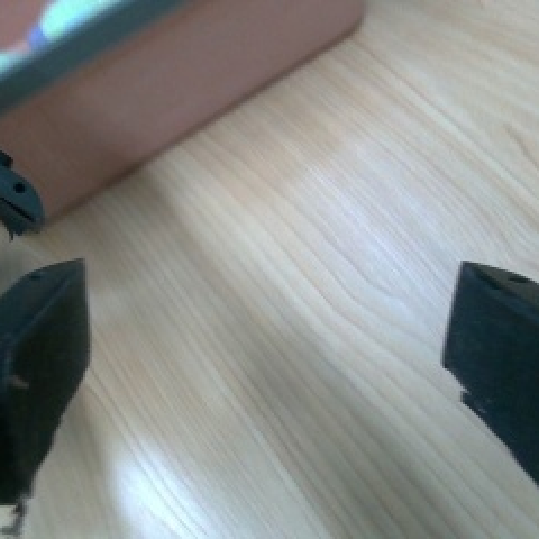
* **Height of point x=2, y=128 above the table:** 0.069m
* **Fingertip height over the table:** 0.092m
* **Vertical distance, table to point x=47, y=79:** 0.077m
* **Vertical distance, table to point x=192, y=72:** 0.038m
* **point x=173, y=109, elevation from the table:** 0.023m
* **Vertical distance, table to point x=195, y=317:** 0.000m
